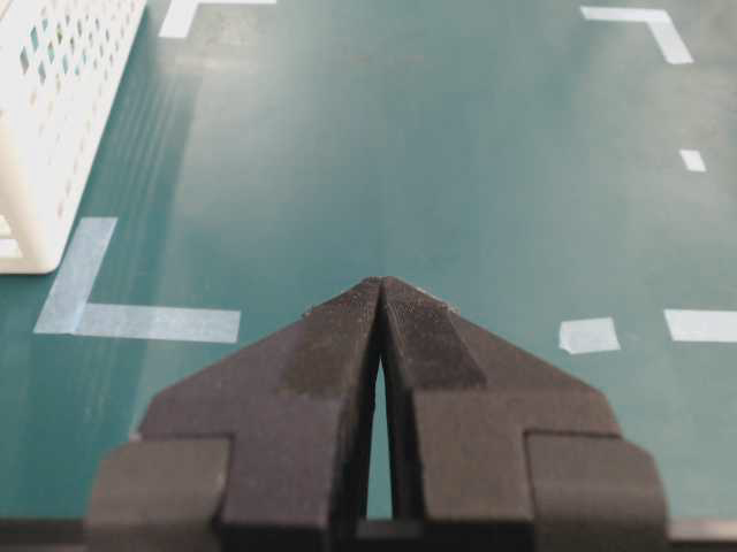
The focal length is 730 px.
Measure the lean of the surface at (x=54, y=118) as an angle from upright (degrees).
2 degrees
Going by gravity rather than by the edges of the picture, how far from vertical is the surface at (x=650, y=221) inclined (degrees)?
90 degrees
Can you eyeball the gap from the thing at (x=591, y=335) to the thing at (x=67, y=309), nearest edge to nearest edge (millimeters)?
142 millimetres
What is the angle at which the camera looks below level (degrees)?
48 degrees
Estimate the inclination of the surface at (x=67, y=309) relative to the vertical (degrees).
89 degrees
